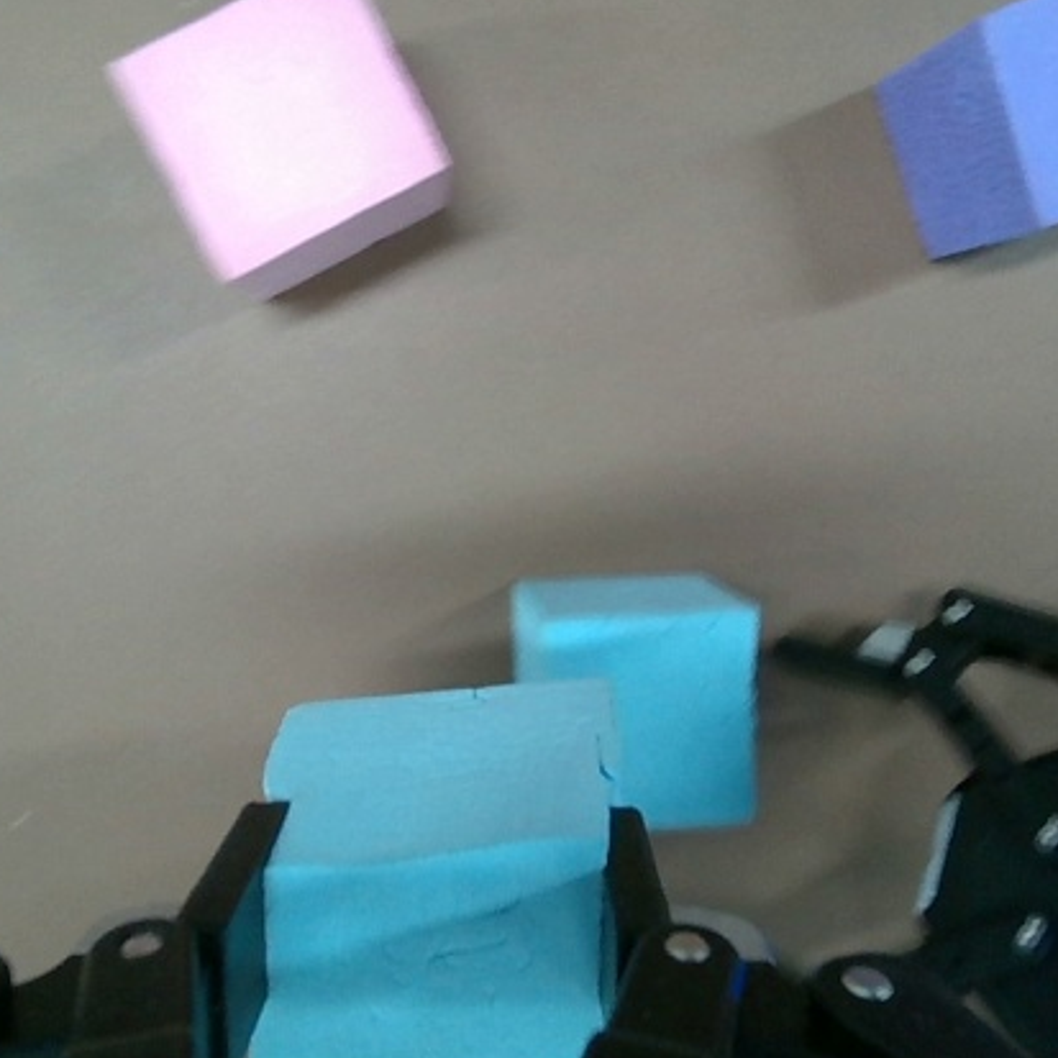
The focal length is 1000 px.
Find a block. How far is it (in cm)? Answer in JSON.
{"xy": [285, 129], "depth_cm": 24.0}
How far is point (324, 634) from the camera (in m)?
0.316
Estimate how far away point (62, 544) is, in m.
0.305
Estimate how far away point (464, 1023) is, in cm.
13.8
